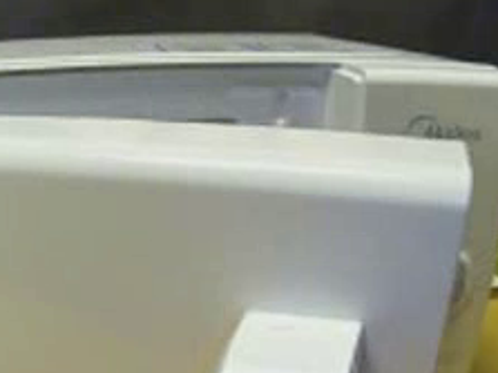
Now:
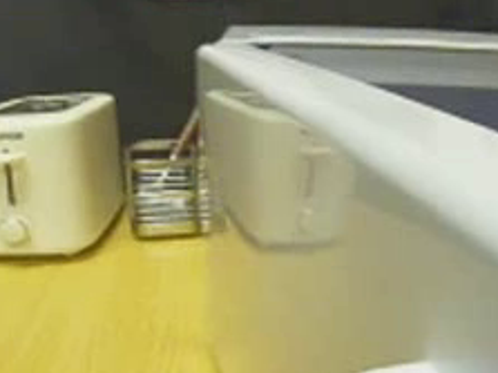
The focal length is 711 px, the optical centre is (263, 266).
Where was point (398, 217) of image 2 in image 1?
moved
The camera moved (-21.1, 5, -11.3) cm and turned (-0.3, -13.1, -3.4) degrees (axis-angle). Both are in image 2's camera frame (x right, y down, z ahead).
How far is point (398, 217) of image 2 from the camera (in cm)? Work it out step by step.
Match in image 1: it moved, so can't triangulate
Depth by eye ~ 13.1 cm
